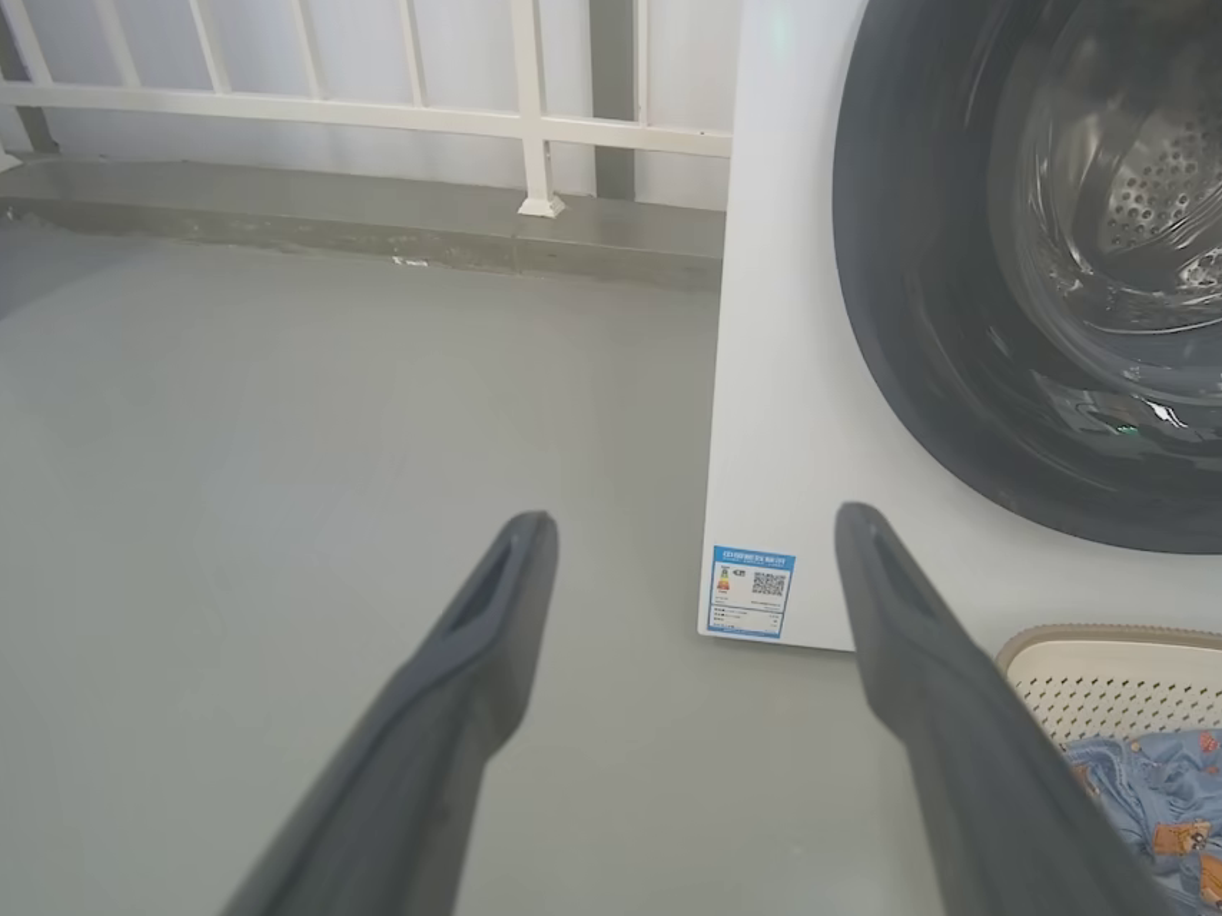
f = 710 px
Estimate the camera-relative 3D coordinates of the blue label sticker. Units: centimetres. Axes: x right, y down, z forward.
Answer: [3.1, 13.3, 54.2]
